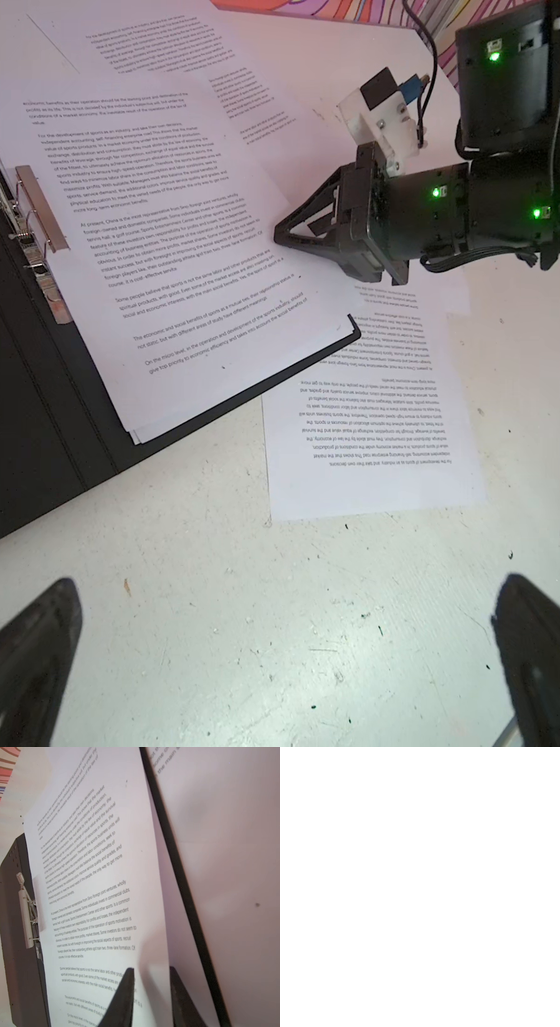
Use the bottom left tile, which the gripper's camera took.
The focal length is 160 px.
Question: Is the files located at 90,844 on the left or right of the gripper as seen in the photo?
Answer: Left

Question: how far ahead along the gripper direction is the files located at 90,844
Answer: 83 millimeters

